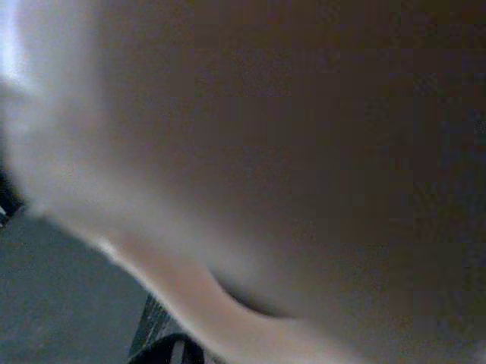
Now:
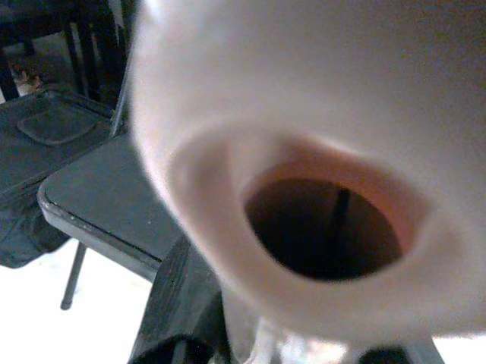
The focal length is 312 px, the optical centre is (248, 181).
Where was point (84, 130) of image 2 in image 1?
out of view
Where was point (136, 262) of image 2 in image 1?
out of view
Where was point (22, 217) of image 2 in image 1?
out of view
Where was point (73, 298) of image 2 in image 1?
out of view
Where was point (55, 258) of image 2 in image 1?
out of view
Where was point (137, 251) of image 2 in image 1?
out of view
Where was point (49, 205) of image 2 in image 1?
out of view
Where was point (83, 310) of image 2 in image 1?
out of view
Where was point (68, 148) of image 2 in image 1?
out of view
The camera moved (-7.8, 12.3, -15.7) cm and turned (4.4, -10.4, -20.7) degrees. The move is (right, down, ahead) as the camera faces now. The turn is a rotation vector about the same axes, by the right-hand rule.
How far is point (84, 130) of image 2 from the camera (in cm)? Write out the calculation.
Same point in image 1: out of view, so can't triangulate
Depth ~ 92.9 cm
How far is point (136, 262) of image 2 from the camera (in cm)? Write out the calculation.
Same point in image 1: out of view, so can't triangulate
Depth ~ 43.9 cm
